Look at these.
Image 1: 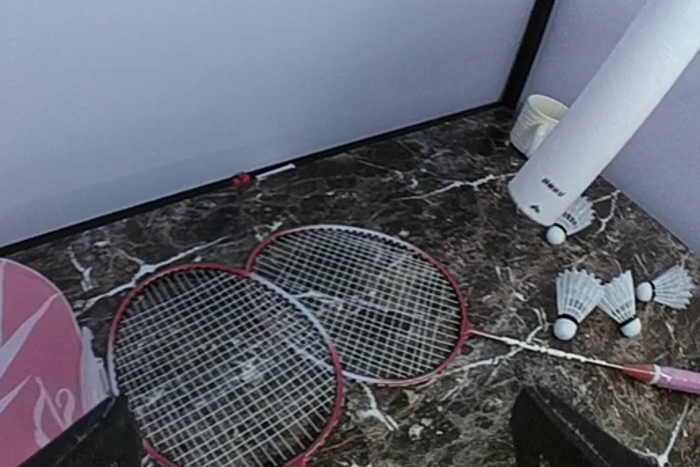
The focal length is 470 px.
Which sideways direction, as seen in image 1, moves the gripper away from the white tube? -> left
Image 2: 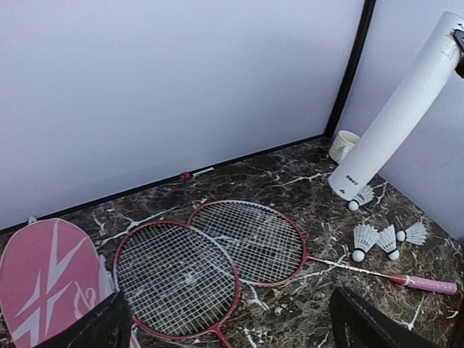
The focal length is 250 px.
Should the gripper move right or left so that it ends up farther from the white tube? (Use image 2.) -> left
